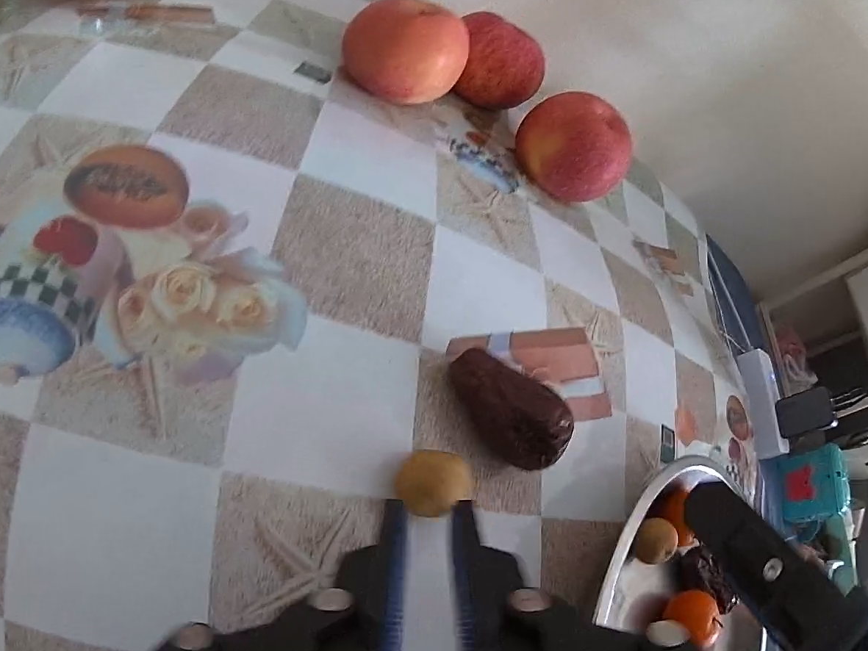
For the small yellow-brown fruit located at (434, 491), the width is three centimetres.
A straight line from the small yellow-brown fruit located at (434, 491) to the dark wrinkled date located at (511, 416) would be four centimetres long.
